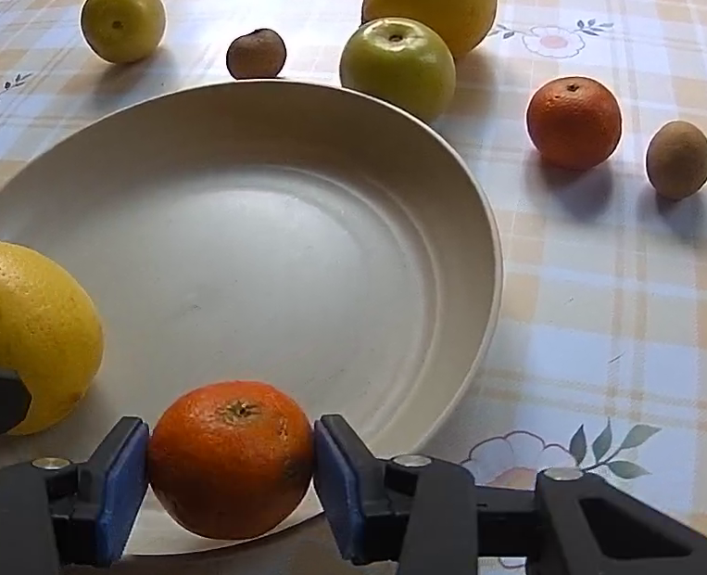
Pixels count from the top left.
Which one is more in the foreground, the mandarin near x=231, y=457 or the spot at pixel x=208, y=353?
mandarin near x=231, y=457
Estimate depth: the spot at pixel x=392, y=444. [mm]
175
I'm trying to figure out if the spot at pixel x=206, y=415 or the spot at pixel x=539, y=299 is closer to the camera. Which?
spot at pixel x=206, y=415
Which object has the greater depth, the spot at pixel x=624, y=276 or the spot at pixel x=324, y=546?
spot at pixel x=624, y=276
